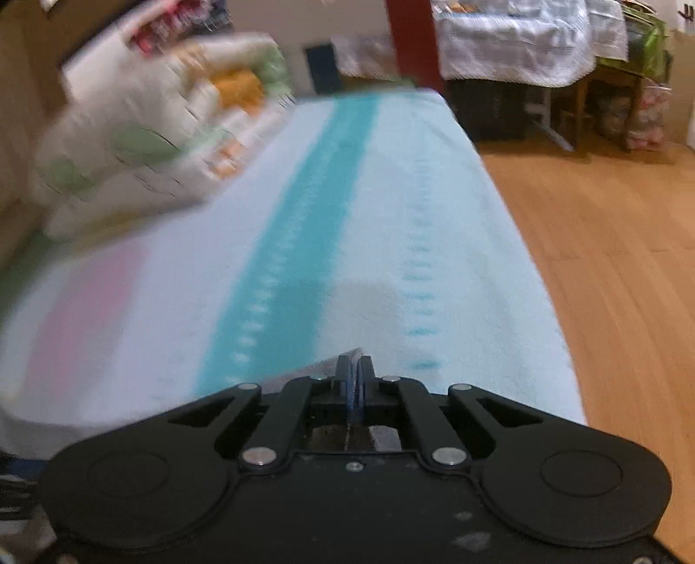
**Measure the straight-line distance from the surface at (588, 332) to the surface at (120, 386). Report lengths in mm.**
Close to 733 millimeters.

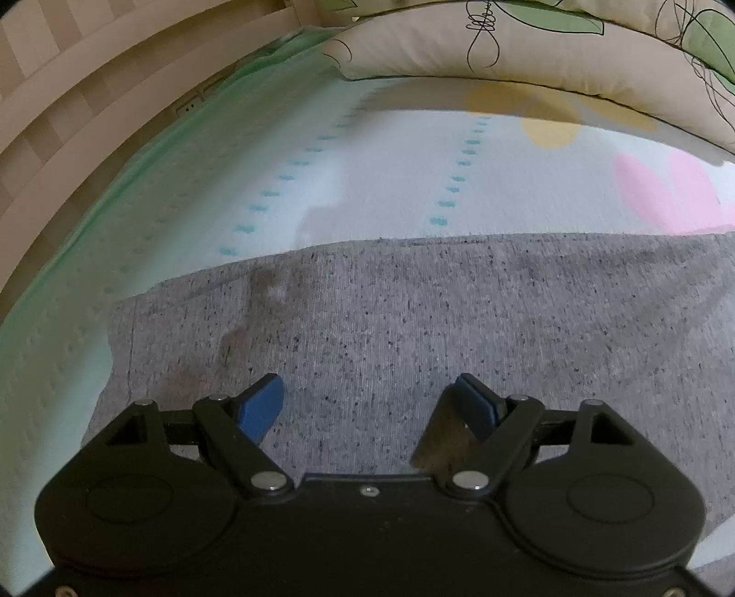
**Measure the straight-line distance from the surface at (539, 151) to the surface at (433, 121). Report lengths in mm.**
Close to 113 millimeters.

